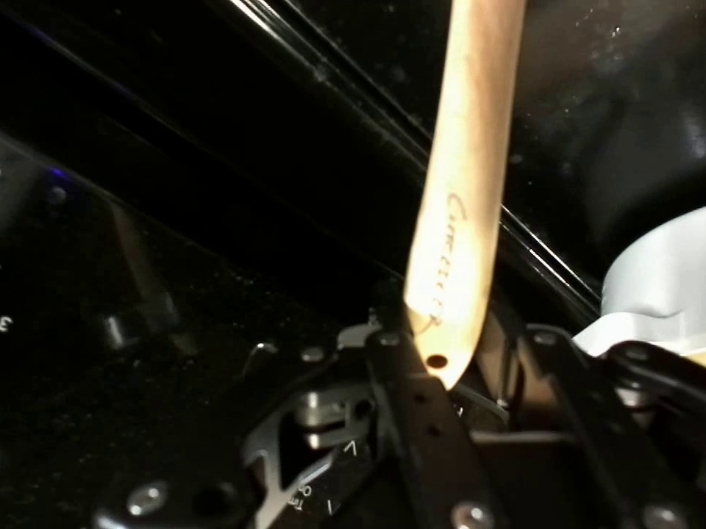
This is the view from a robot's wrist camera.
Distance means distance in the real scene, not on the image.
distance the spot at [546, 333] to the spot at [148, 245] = 14.6 centimetres.
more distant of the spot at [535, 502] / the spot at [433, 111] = The spot at [433, 111].
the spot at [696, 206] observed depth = 39.1 centimetres.
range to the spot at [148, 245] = 20.4 centimetres.
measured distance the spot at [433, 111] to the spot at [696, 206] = 20.8 centimetres.
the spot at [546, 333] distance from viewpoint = 13.0 centimetres.
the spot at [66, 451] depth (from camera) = 18.2 centimetres.
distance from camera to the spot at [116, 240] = 19.7 centimetres.
